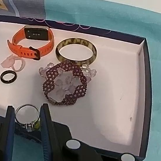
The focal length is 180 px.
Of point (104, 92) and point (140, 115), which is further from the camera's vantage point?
point (104, 92)

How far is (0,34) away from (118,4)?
23.1cm

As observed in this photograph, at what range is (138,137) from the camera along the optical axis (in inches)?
6.85

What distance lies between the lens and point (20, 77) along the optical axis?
228 millimetres

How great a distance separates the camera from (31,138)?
16.7cm

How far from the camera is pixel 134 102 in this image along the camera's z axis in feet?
0.714

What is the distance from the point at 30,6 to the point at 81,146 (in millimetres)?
343

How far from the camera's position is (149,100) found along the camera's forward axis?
7.29 inches

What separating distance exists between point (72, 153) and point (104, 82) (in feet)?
0.541

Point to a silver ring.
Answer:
(27, 113)

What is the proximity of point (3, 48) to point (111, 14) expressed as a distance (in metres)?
0.207

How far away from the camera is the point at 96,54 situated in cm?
26.0

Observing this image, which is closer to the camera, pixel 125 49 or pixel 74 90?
pixel 74 90

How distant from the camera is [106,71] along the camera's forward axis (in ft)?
0.821

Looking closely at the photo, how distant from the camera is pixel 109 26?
336mm

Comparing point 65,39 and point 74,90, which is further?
point 65,39

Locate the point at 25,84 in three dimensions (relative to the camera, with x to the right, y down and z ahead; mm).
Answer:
(-70, 6, 221)

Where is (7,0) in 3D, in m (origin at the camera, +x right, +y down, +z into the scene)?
(-0.156, -0.182, 0.350)
